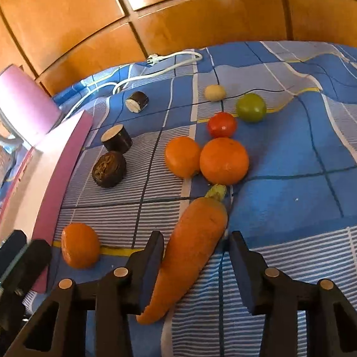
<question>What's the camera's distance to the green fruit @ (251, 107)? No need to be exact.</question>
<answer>Maybe 18 cm.</answer>
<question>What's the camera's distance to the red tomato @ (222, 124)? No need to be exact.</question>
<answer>Maybe 18 cm.</answer>
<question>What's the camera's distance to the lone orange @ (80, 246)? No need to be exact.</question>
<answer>Maybe 13 cm.</answer>
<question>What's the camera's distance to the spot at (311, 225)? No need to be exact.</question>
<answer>Maybe 11 cm.</answer>
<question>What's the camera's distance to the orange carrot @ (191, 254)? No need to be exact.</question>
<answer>Maybe 11 cm.</answer>
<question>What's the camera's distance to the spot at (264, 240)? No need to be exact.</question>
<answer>Maybe 11 cm.</answer>
